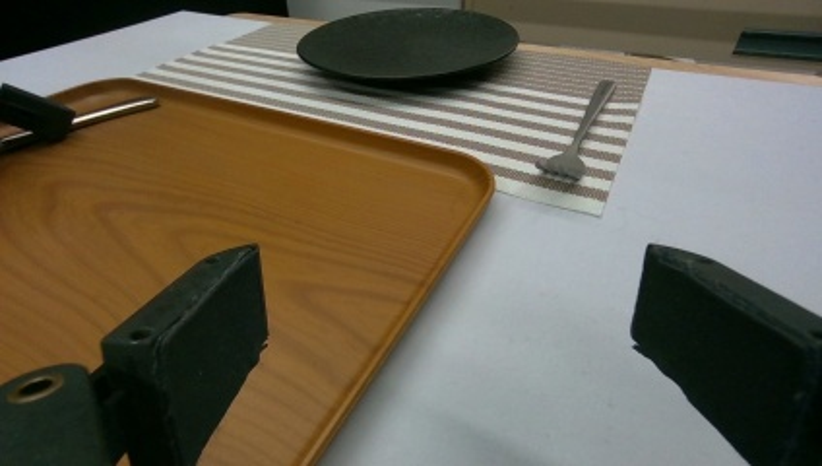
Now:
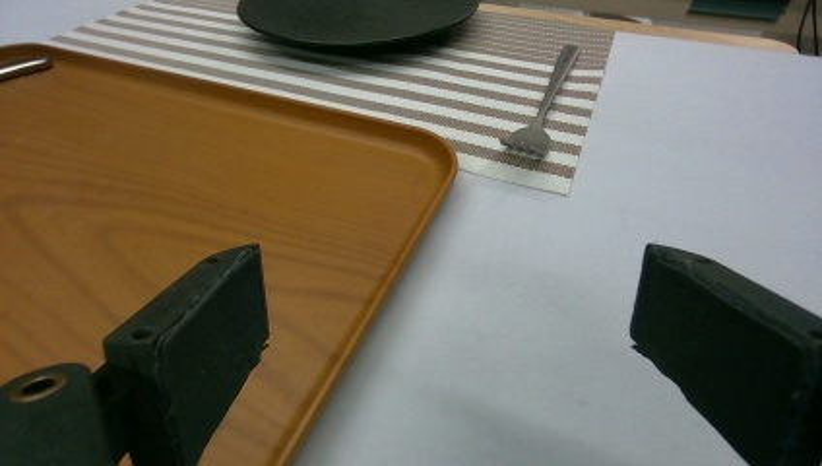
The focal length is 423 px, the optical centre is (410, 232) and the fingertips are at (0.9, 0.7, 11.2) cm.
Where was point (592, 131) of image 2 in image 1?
[626, 158]
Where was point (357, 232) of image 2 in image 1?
[399, 242]
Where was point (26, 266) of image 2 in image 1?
[113, 260]
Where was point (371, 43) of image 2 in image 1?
[416, 77]
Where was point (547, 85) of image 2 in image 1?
[582, 116]
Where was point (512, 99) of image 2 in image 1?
[549, 129]
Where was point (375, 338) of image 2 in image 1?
[413, 336]
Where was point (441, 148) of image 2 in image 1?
[479, 170]
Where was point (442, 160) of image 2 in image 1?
[481, 181]
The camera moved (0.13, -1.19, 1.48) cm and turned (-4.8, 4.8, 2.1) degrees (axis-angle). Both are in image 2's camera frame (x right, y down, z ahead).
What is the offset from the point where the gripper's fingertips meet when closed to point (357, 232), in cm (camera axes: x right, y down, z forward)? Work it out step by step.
In image 1: (399, 242)
Lens distortion: small
Corrected for the turn = (399, 242) rotated by (4.8, -4.8, -2.1) degrees = (363, 208)
Shift in y = 208 - 232 = -24 px
Pixels from centre = 208 - 232 = -24 px
Depth = (focal length * move down - pixels from centre * move ahead) / shift = (423 * (-1.19) - (-24) * 1.48) / (-24) = (-503.37 - (-35.52)) / (-24) = -467.85 / (-24) = 19.5 cm
Right of the camera = (x - centre x) * depth / focal length = (357 - 410) * 19.5 / 423 = -2.4 cm
Down from the camera = (y - centre y) * depth / focal length = (232 - 232) * 19.5 / 423 = 0.0 cm
Offset = (right, down, depth) - fingertips = (-2.4, 0.0, 19.5) - (0.9, 0.7, 11.2) = (-3.3, -0.7, 8.3) cm
If I closed now, would that point be between the fingertips? no
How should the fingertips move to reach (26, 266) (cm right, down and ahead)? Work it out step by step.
In image 1: (113, 260)
Lens distortion: small
Corrected for the turn = (113, 260) rotated by (4.8, -4.8, -2.1) degrees = (58, 237)
Shift in x = 58 - 26 = 32 px
Pixels from centre = 58 - 410 = -352 px
Depth = (focal length * move right - pixels from centre * move ahead) / shift = (423 * 0.13 - (-352) * 1.48) / 32 = (54.99 - (-520.96)) / 32 = 575.95 / 32 = 18.0 cm
Right of the camera ≈ -16.5 cm
Down from the camera ≈ 1.5 cm
Offset = (right, down, depth) - fingertips = (-16.5, 1.5, 18.0) - (0.9, 0.7, 11.2) = (-17.4, 0.8, 6.8) cm
If I closed now, would that point be between the fingertips? no
